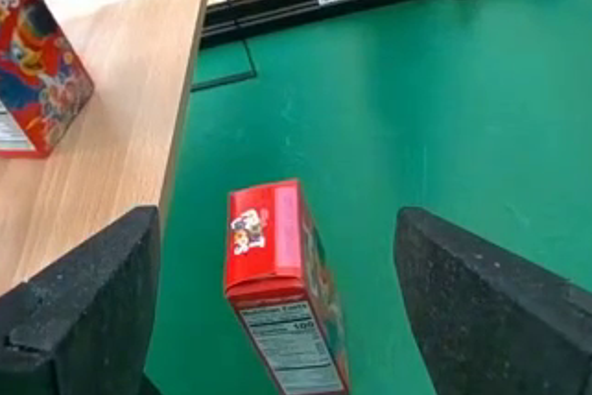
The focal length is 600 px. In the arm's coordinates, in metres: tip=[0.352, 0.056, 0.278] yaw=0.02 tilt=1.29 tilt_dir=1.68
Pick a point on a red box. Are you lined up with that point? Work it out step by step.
Red box: at (279, 287)
Where the gripper would land if lowered straight down: below the image
Gap right in the image ≈ -0.035 m
Gap up in the image ≈ 0.113 m
Image right, in the arm's axes = (cos(yaw), sin(yaw)) = (cos(0.02), sin(0.02)) = (1.000, 0.020)
Image up, in the arm's axes = (-sin(yaw), cos(yaw)) = (-0.020, 1.000)
Move = gap right × image right + gap up × image up = -0.035 × (1.000, 0.020) + 0.113 × (-0.020, 1.000) = (-0.037, 0.112) m
Target = tip + move = (0.352, 0.056) + (-0.037, 0.112) = (0.315, 0.168) m
Length of the move = √((-0.037)² + 0.112²) = 0.118 m
Lined up (within 0.02 m)? 0.118 ≥ 0.02, so no
